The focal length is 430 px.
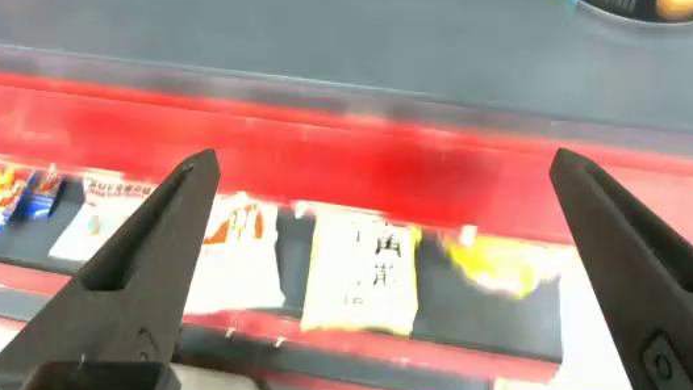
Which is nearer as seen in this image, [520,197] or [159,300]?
[159,300]

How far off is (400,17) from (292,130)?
62mm

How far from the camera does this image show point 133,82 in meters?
0.150

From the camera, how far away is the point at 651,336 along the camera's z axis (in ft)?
0.261

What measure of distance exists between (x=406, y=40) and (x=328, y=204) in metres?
0.067

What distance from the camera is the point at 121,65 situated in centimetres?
15.0

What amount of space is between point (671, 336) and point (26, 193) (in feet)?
2.467

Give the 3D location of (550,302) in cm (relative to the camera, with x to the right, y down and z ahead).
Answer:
(26.2, 13.9, 55.2)

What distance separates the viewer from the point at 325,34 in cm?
15.9

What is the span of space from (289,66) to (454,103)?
0.194 ft

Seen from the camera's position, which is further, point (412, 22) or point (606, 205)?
point (412, 22)

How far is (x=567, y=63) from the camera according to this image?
147mm

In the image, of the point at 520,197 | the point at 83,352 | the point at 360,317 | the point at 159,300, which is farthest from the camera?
the point at 360,317

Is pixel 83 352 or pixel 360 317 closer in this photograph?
pixel 83 352

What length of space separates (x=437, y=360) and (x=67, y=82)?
50.9 centimetres

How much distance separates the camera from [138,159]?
0.531 ft

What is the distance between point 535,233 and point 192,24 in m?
0.151

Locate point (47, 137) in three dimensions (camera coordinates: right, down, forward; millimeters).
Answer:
(-115, -22, 164)

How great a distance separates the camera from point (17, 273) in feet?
1.942

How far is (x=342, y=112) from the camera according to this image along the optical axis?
0.143 meters

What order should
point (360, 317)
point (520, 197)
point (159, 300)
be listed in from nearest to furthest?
point (159, 300)
point (520, 197)
point (360, 317)

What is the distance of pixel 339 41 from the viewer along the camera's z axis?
0.514ft

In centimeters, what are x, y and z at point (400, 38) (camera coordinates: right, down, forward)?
(2.0, -5.8, 15.6)
